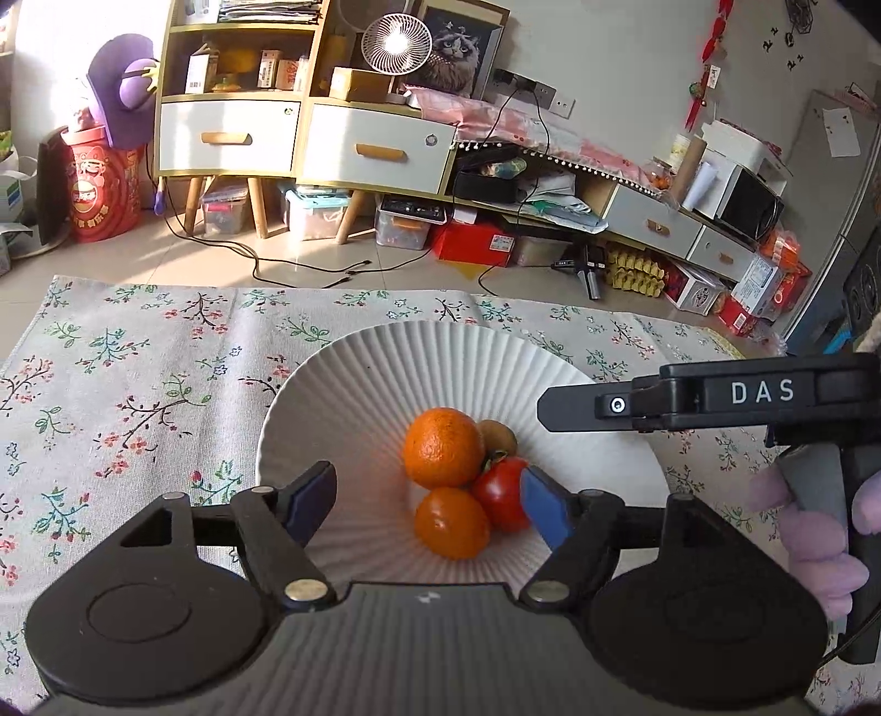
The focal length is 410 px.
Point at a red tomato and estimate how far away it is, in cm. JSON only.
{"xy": [496, 488], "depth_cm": 15.4}
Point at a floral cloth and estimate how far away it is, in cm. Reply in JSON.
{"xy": [132, 394], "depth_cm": 17.0}
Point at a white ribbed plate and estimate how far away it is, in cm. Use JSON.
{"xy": [347, 408], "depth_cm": 17.3}
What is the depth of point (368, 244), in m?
0.956
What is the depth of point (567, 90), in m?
0.904
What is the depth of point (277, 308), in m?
0.242
